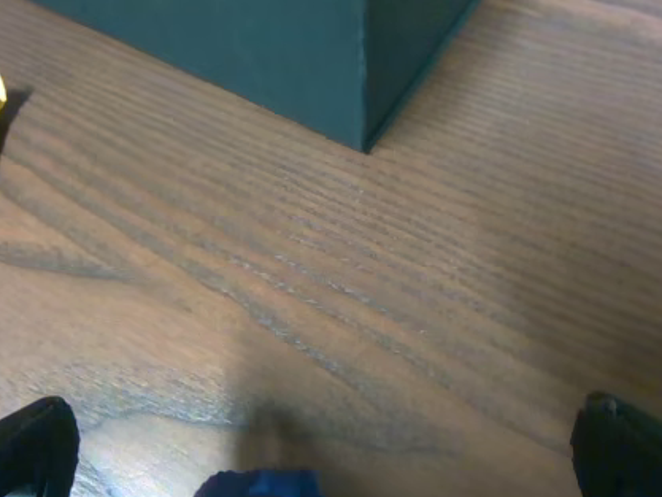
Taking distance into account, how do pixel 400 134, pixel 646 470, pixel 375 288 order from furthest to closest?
1. pixel 400 134
2. pixel 375 288
3. pixel 646 470

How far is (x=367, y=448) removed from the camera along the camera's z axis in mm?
142

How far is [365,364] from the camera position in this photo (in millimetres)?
153

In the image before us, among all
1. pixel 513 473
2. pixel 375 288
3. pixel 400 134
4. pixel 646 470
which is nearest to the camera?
pixel 646 470

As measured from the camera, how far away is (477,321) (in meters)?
0.157

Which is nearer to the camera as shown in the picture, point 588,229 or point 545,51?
point 588,229

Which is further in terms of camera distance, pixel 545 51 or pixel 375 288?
pixel 545 51

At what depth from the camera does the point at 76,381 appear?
154mm

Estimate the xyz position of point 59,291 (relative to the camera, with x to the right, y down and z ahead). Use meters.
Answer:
(-0.090, 0.014, 0.168)

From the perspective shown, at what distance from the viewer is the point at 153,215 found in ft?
0.590

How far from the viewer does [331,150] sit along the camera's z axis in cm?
19.0

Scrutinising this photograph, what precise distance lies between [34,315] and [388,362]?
114mm

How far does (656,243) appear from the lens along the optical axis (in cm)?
16.6

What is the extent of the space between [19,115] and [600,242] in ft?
0.732

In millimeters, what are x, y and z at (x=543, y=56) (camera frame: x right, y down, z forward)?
(85, -77, 207)

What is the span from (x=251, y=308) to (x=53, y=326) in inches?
2.52

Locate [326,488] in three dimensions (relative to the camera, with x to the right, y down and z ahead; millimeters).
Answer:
(-1, 64, 138)

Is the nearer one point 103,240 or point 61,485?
point 61,485

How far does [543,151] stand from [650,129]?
0.041 metres

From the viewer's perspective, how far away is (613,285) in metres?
0.161

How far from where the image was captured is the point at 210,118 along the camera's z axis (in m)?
0.199

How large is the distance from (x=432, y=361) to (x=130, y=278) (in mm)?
100
